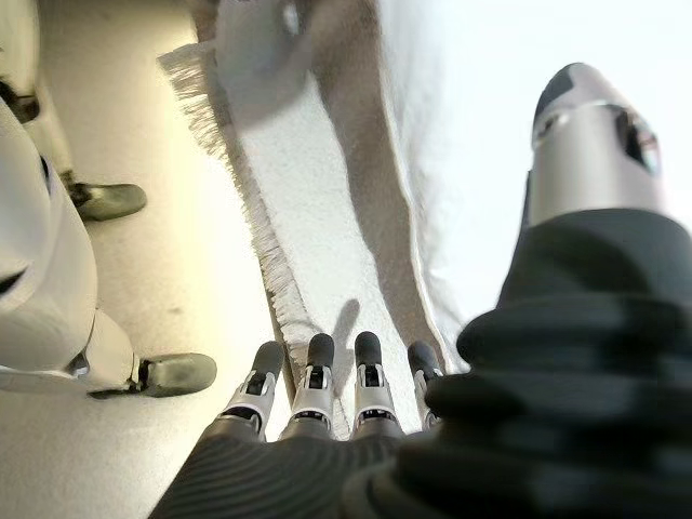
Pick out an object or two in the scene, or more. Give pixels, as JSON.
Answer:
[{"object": "grey fringed cloth", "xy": [308, 249]}]

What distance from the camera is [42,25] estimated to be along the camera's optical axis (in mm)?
735

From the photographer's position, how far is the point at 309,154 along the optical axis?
38.7cm

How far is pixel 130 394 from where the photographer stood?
0.489 m

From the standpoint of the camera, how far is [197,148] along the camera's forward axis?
67.9 cm

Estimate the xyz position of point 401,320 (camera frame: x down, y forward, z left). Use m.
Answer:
(0.056, 0.328, -0.055)

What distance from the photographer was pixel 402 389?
1.033ft

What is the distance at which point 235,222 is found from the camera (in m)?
0.634

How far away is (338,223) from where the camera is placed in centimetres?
37.1

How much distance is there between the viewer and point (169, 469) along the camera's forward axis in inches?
18.11
